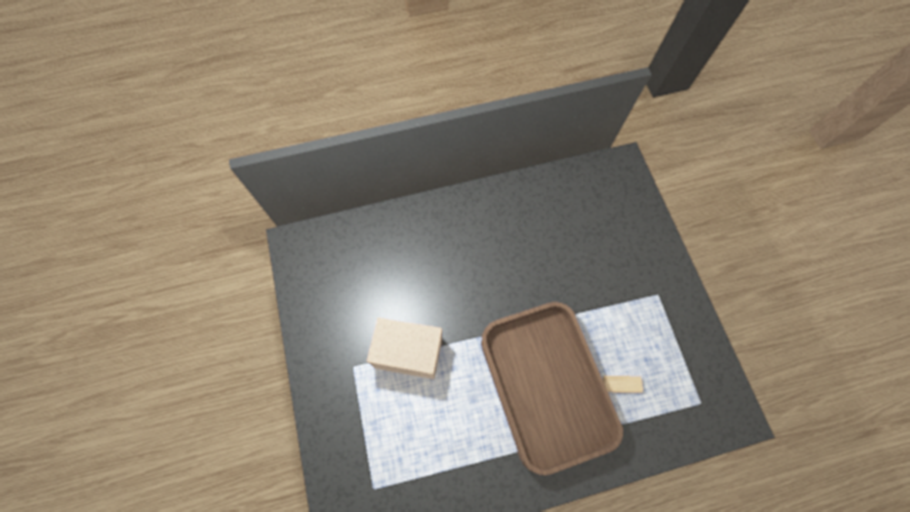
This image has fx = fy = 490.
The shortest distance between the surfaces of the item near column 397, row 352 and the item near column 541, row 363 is 72 millimeters.
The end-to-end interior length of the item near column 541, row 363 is 255 millimeters.
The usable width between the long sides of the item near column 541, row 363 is 165 millimeters.
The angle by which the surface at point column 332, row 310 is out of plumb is 90 deg.
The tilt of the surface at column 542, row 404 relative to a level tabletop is 0 deg.
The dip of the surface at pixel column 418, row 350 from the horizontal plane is 0 deg.
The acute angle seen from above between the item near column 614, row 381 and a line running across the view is 0 deg.
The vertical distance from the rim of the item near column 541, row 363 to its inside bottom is 32 millimeters.
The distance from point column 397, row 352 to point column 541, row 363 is 267 millimeters.
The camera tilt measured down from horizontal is 70 deg.
